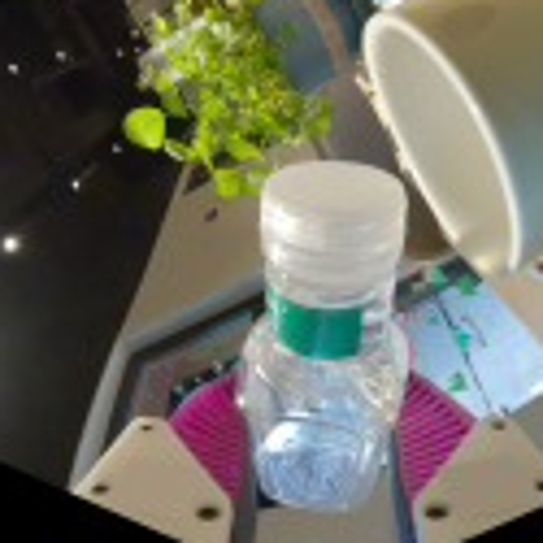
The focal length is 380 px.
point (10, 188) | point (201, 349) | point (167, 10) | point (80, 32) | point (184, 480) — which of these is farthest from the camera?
point (167, 10)

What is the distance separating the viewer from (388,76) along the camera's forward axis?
0.118m

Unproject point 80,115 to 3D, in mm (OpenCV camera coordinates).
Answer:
(-2289, -1698, 3730)

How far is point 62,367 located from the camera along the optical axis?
101.01 inches

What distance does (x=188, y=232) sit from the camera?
9.709ft

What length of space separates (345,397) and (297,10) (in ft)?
1.241

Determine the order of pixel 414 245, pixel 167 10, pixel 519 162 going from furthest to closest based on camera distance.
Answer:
pixel 167 10
pixel 414 245
pixel 519 162

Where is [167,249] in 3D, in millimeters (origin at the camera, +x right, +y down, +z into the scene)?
(-830, -155, 2935)

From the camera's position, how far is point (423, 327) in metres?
1.243

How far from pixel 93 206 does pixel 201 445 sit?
3.973m

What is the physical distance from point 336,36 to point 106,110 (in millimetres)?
4781

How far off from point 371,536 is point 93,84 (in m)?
5.144

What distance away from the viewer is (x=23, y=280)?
255.6 centimetres

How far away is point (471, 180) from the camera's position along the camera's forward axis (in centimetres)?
12.2

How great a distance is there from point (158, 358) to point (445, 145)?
2104mm

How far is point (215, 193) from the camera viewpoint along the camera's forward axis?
3.389 m

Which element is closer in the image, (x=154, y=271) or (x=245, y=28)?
(x=245, y=28)

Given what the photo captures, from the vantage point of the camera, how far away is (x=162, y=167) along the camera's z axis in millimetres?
4911

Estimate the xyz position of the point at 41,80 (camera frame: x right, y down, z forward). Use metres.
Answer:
(-2.536, -1.863, 3.066)

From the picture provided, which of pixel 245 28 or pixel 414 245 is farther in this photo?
pixel 414 245

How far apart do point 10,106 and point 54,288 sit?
1830mm

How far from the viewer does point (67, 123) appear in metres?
3.504

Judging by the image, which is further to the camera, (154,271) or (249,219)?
(154,271)
